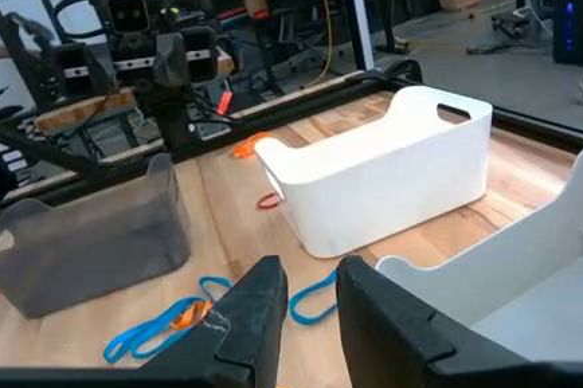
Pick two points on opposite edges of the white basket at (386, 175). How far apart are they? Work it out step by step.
Actual size ≈ 18.0 cm
Opposite edges: (284, 203), (489, 129)
Size in pixels = √((489 - 284)² + (203 - 129)²) = 218 px
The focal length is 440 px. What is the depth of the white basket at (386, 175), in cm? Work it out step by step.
Distance = focal length · actual size / size in pixels = 440 · 18.0 / 218 = 36.3 cm
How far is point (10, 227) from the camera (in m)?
0.477
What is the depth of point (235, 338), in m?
0.065
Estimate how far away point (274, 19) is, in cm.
353.9
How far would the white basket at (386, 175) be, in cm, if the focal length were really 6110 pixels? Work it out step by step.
Distance = focal length · actual size / size in pixels = 6110 · 18.0 / 218 = 504.5 cm
